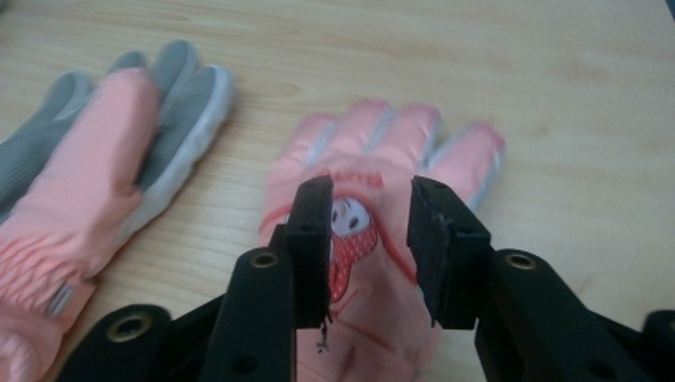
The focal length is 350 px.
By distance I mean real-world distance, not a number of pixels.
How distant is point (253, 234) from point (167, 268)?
4.6 cm

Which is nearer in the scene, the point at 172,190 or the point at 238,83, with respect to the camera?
the point at 172,190

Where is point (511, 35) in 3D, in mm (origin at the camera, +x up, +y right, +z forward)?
(123, 139, 273)

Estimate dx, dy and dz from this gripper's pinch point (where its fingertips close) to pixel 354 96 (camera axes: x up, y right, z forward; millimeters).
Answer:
(72, 3, 127)

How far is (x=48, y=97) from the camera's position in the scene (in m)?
0.206

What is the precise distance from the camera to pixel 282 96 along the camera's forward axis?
241 millimetres

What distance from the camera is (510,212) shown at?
0.192 m

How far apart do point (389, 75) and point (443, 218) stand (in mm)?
193

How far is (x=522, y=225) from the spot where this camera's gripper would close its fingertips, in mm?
120

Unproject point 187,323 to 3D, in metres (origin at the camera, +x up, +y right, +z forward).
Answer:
(-0.024, -0.027, 0.062)

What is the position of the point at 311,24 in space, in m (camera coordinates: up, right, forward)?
(0.137, -0.021, 0.284)

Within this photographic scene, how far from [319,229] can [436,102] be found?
7.40 inches

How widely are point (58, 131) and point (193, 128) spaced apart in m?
0.068

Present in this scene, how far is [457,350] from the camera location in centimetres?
15.6

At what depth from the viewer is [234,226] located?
18.9 cm

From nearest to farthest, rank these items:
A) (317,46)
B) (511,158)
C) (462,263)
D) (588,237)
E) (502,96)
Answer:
(462,263)
(588,237)
(511,158)
(502,96)
(317,46)

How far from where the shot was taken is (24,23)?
288 millimetres

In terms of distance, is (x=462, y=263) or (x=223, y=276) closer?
(x=462, y=263)

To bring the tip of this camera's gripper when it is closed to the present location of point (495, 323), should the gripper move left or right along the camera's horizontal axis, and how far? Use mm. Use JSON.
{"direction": "right", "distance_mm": 22}

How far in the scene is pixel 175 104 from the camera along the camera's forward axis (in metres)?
0.204

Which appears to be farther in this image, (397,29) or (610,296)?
(397,29)

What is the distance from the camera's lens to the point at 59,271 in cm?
14.9

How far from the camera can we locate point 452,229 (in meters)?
0.076

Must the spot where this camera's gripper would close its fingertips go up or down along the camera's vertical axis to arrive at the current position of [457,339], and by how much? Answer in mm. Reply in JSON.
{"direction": "down", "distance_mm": 62}

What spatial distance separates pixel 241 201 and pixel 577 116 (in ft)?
0.734

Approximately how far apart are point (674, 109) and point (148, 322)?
32.0 centimetres

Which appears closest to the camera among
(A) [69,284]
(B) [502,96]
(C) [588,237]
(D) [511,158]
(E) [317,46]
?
(A) [69,284]
